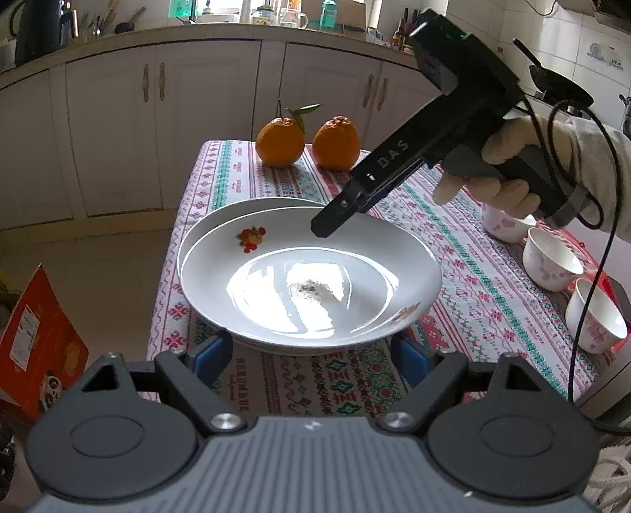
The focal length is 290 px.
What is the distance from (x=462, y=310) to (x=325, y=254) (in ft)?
0.504

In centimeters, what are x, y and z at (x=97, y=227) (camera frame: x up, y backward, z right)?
(16.7, -103.0, -94.4)

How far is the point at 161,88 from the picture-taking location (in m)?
0.781

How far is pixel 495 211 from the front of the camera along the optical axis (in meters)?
0.378

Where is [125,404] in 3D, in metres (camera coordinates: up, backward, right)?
(-0.035, -0.057, -0.047)

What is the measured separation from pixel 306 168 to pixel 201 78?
69.4 centimetres

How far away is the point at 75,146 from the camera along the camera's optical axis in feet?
2.561

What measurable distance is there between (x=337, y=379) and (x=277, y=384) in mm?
42

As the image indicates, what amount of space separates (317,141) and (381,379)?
1.237 feet

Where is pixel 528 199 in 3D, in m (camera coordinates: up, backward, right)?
(0.048, -0.166, 0.156)

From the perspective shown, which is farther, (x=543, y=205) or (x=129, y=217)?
(x=129, y=217)

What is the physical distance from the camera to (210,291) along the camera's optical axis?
18.5 cm

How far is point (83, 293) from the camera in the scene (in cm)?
84.0

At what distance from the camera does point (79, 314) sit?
0.775 m

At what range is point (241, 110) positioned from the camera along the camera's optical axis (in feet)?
3.054

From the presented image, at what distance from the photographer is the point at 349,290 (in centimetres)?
21.0

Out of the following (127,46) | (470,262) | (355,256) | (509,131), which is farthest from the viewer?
(127,46)

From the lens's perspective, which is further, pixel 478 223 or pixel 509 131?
pixel 478 223

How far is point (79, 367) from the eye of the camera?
589 millimetres

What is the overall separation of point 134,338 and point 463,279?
0.896 metres

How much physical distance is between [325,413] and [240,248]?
13.8cm

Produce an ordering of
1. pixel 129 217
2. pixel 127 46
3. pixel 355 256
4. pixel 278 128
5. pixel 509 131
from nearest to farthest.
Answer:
pixel 509 131 → pixel 355 256 → pixel 278 128 → pixel 127 46 → pixel 129 217

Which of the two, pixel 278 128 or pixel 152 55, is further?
pixel 152 55
